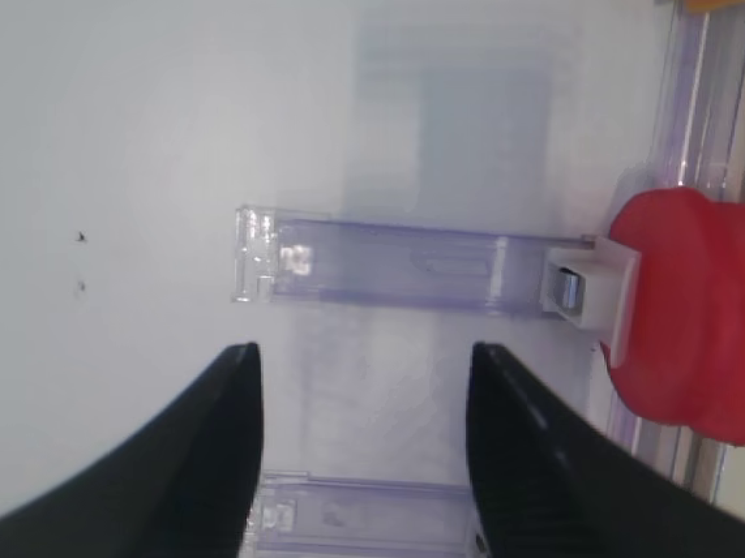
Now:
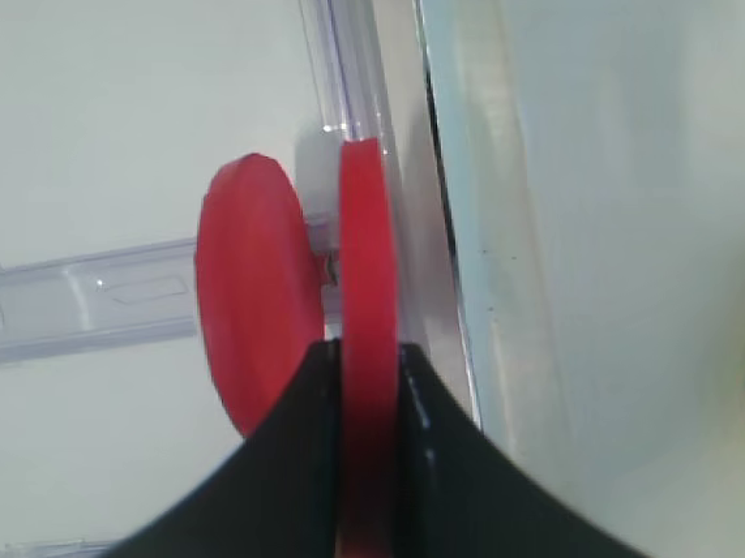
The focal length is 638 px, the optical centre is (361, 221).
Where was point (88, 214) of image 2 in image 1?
[429, 193]
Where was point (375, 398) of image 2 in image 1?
moved
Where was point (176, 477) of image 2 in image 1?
[423, 430]
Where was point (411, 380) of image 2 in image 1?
on the gripper
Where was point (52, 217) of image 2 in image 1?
[397, 188]
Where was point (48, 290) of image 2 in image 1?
[369, 248]
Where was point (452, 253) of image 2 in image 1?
hidden
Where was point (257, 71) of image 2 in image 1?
[613, 116]
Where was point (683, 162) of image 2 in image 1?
out of view
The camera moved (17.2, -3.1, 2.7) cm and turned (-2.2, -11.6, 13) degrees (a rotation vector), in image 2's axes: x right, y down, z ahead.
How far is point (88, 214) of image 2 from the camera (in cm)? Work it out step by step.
In image 1: (429, 193)
Lens distortion: small
Corrected for the turn = (429, 193) rotated by (2.2, 11.6, -13) degrees = (552, 136)
Shift in x = 552 - 88 = 464 px
Pixels from centre = 552 - 361 = 191 px
Depth = (focal length * move right - pixels from centre * move ahead) / shift = (638 * 17.2 - 191 * 2.7) / 464 = (10973.6 - 515.7) / 464 = 10457.9 / 464 = 22.5 cm
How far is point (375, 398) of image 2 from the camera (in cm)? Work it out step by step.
In image 1: it moved, so can't triangulate
Depth: about 9.1 cm
